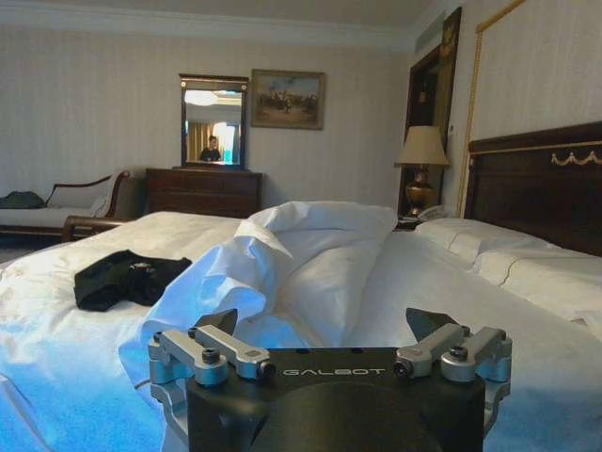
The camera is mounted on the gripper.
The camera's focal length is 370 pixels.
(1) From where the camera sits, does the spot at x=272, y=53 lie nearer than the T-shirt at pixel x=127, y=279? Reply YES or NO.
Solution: NO
